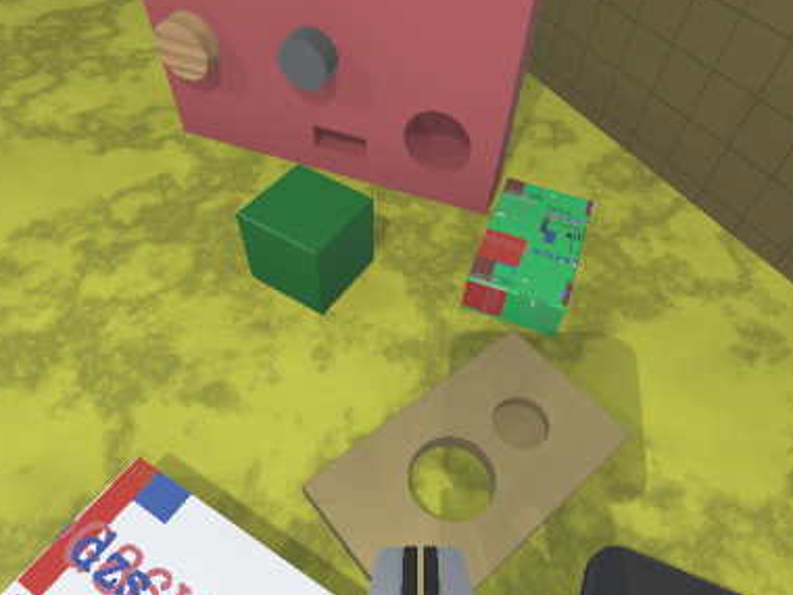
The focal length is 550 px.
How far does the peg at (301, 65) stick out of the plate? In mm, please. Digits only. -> 12
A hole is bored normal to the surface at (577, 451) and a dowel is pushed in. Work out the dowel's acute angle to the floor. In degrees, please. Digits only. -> 90
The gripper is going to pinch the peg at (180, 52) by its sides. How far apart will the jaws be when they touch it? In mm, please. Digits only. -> 26
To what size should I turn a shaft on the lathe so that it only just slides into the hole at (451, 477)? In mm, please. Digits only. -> 31
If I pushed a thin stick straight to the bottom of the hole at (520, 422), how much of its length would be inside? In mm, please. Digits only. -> 6
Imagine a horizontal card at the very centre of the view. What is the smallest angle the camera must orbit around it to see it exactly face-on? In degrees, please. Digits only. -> 39
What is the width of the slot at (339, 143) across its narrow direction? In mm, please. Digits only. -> 13
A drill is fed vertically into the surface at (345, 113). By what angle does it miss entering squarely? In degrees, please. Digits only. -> 90
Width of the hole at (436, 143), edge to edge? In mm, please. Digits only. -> 33
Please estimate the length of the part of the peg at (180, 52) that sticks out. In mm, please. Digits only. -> 12
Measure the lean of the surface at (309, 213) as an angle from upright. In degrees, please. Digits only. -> 90
